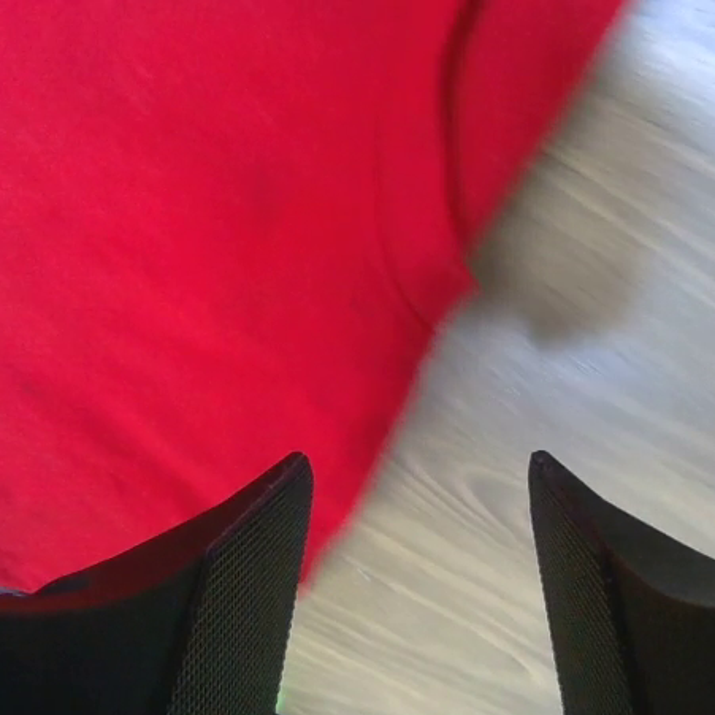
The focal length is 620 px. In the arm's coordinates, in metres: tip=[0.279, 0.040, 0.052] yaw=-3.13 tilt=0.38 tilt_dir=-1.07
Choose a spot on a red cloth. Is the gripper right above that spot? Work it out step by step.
Red cloth: pixel (210, 206)
Going straight down, the gripper lands at: (447, 378)
Offset right in the picture ≈ -0.063 m
Offset up in the picture ≈ 0.051 m
Picture right, in the arm's axes = (cos(yaw), sin(yaw)) = (cos(-3.13), sin(-3.13)) = (-1.000, -0.012)
Picture up, in the arm's axes = (-sin(yaw), cos(yaw)) = (0.012, -1.000)
Move = offset right × picture right + offset up × picture up = -0.063 × (-1.000, -0.012) + 0.051 × (0.012, -1.000) = (0.064, -0.050) m
Goal = tip + move = (0.279, 0.040) + (0.064, -0.050) = (0.343, -0.010) m
Distance to move = √(0.064² + (-0.050)²) = 0.081 m
Lined up (within 0.02 m)? 0.081 ≥ 0.02, so no
